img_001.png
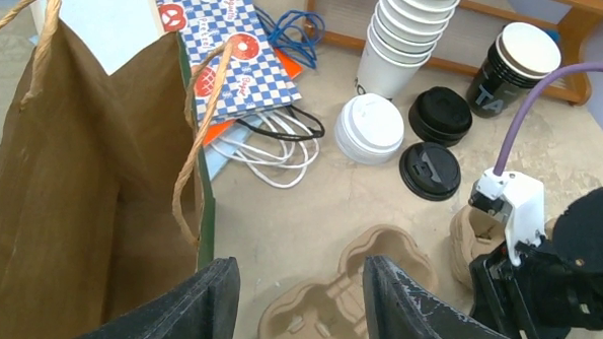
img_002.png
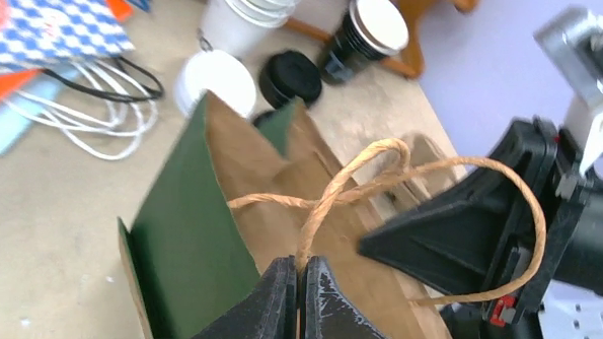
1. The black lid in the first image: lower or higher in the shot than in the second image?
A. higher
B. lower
B
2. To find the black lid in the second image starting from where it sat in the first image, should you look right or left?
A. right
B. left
B
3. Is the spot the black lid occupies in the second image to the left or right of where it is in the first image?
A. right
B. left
B
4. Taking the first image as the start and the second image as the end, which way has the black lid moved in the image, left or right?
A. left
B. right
A
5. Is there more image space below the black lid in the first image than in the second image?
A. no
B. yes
A
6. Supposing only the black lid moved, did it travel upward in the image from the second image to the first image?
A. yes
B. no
B
